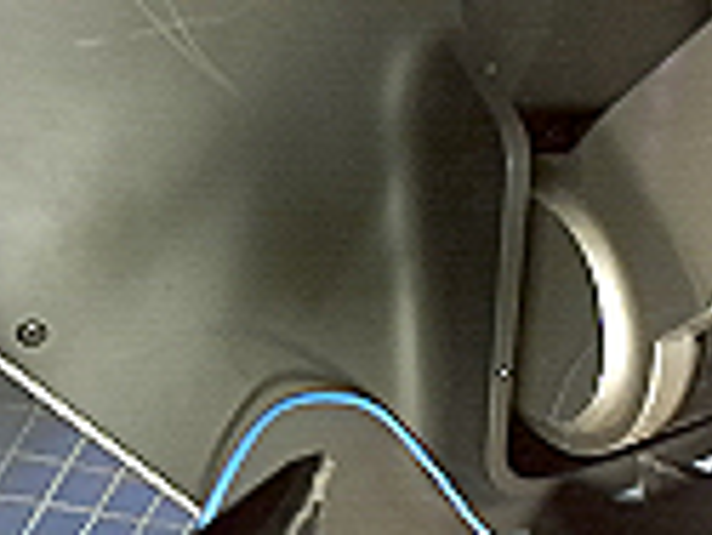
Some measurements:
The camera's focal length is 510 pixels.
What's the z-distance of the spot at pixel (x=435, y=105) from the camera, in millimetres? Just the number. 202
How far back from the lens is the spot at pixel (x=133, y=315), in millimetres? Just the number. 202
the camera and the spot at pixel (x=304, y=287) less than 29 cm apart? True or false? true
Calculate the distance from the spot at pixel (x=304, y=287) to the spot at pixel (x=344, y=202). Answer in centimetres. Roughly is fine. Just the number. 4
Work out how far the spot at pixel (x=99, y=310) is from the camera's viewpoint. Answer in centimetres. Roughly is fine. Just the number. 20
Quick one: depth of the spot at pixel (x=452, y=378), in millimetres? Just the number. 234
